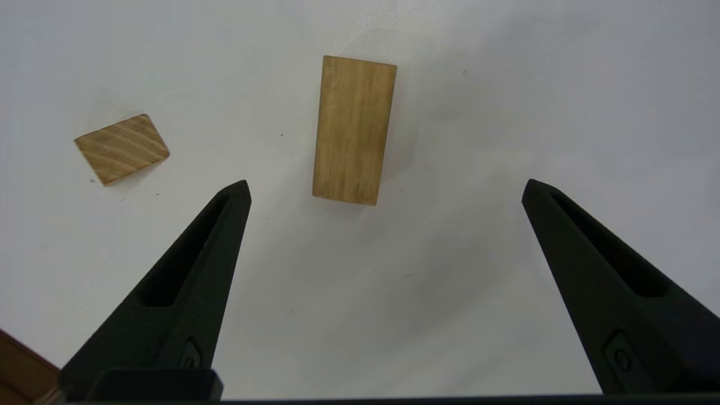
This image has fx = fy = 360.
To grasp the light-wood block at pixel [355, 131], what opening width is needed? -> 1.1 in
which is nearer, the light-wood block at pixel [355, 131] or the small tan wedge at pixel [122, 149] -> the light-wood block
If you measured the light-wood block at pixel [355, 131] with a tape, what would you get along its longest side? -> 2.3 in
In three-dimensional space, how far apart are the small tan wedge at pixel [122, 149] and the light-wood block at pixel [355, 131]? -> 4.8 in
